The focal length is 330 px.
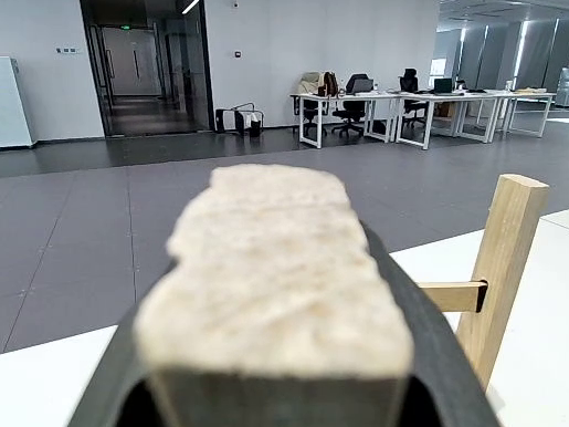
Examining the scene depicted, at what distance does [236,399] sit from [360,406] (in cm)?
2.0

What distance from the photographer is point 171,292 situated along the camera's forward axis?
6.4cm

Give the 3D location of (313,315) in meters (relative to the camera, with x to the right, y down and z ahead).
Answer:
(0.005, 0.018, 0.060)

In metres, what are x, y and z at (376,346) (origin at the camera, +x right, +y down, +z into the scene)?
(0.015, 0.022, 0.054)

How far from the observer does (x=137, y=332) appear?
0.196ft

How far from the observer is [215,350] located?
2.19 inches

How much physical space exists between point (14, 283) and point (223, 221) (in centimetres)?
210.7

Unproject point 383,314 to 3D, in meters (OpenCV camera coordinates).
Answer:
(0.018, 0.018, 0.059)

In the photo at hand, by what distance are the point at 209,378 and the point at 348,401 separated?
23 mm

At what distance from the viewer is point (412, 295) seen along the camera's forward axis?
63 millimetres

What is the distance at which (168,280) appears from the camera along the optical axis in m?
0.066

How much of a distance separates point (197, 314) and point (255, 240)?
0.059 feet

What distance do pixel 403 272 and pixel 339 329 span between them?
20 mm

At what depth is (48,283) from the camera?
1.714 metres

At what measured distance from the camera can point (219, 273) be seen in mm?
66

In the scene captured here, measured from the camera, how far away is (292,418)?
5.5 cm

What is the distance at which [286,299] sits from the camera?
6.3 centimetres
